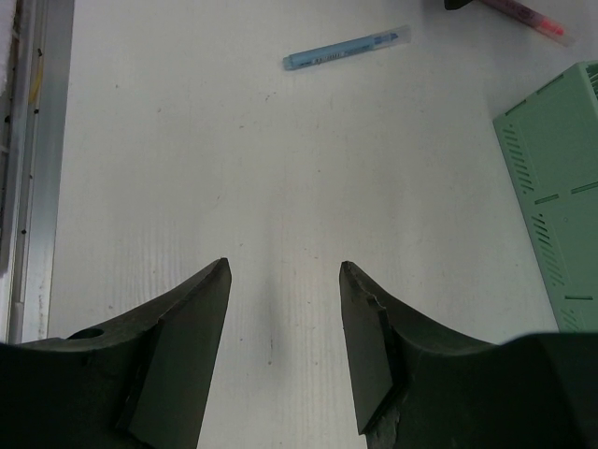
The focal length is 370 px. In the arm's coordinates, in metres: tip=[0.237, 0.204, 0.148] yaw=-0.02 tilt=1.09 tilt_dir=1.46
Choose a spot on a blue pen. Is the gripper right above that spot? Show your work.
Blue pen: pixel (399, 35)
Going straight down, the gripper lands at: (261, 285)
Error right in the picture ≈ 0.117 m
Error up in the picture ≈ 0.225 m
Picture right, in the arm's axes = (cos(yaw), sin(yaw)) = (cos(-0.02), sin(-0.02)) = (1.000, -0.020)
Picture up, in the arm's axes = (-sin(yaw), cos(yaw)) = (0.020, 1.000)
Move = error right · picture right + error up · picture up = 0.117 · (1.000, -0.020) + 0.225 · (0.020, 1.000) = (0.122, 0.223) m
New position = tip + move = (0.237, 0.204) + (0.122, 0.223) = (0.359, 0.427) m
Length of the move = √(0.122² + 0.223²) = 0.254 m
Lined up (within 0.02 m)? 0.254 ≥ 0.02, so no
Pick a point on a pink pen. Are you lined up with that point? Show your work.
Pink pen: pixel (545, 25)
Going straight down, the gripper lands at: (261, 285)
Error right in the picture ≈ 0.262 m
Error up in the picture ≈ 0.249 m
Picture right, in the arm's axes = (cos(yaw), sin(yaw)) = (cos(-0.02), sin(-0.02)) = (1.000, -0.020)
Picture up, in the arm's axes = (-sin(yaw), cos(yaw)) = (0.020, 1.000)
Move = error right · picture right + error up · picture up = 0.262 · (1.000, -0.020) + 0.249 · (0.020, 1.000) = (0.267, 0.244) m
New position = tip + move = (0.237, 0.204) + (0.267, 0.244) = (0.504, 0.448) m
Length of the move = √(0.267² + 0.244²) = 0.362 m
Lined up (within 0.02 m)? 0.362 ≥ 0.02, so no
